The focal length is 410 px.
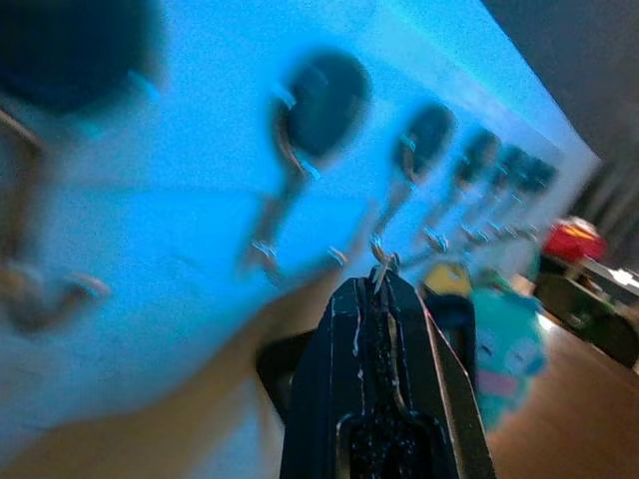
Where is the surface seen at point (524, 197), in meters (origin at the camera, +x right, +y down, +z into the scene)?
(0.104, -0.022, 0.208)

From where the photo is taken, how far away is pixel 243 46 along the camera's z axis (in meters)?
0.060

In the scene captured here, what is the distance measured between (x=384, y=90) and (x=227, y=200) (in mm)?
41

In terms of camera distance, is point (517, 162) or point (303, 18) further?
point (517, 162)

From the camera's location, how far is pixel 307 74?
7.1 cm

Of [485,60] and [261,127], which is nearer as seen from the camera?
[261,127]

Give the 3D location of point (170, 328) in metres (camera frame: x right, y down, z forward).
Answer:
(-0.031, 0.018, 0.083)

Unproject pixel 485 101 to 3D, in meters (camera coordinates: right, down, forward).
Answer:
(0.049, -0.042, 0.122)

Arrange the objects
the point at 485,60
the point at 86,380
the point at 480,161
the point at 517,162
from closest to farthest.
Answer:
the point at 86,380 → the point at 485,60 → the point at 480,161 → the point at 517,162

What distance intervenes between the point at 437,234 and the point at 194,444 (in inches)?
4.12

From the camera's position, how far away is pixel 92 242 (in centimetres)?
6.1

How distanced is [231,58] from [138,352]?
0.058 metres

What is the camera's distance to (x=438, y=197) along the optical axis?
0.437ft

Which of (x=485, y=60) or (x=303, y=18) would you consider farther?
(x=485, y=60)

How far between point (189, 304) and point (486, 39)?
0.099 m

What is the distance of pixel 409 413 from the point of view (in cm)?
6.5

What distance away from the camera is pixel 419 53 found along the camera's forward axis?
0.292 ft

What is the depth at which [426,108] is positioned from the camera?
102 mm

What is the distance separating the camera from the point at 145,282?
7.3 cm

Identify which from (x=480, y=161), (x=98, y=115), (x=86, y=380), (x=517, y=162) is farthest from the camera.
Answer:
(x=517, y=162)

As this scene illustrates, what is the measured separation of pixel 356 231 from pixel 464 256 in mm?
99

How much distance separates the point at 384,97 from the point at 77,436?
9.4 centimetres

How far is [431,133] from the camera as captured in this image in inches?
4.30
